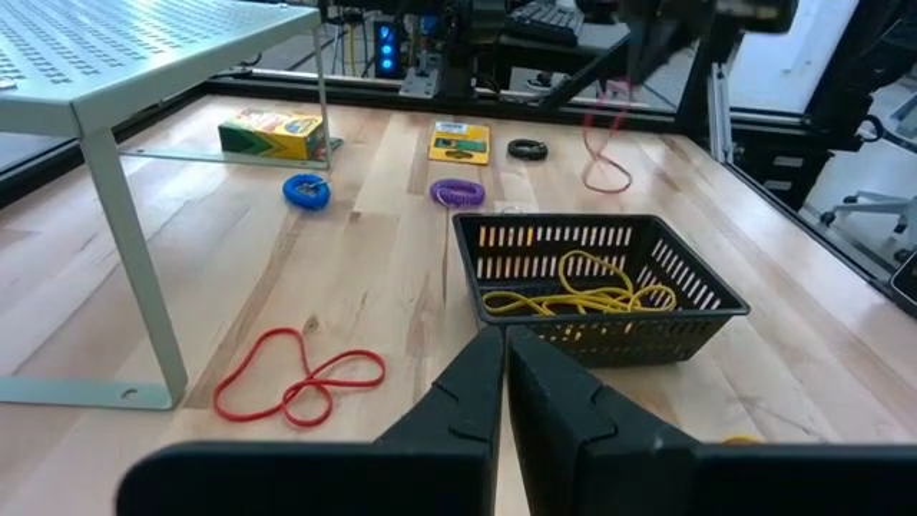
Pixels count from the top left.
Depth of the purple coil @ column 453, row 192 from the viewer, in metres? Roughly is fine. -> 0.46 m
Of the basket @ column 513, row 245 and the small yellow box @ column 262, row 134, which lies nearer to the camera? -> the basket
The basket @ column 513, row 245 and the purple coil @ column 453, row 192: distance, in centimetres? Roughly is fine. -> 15 cm
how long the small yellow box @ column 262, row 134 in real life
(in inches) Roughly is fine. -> 4 in
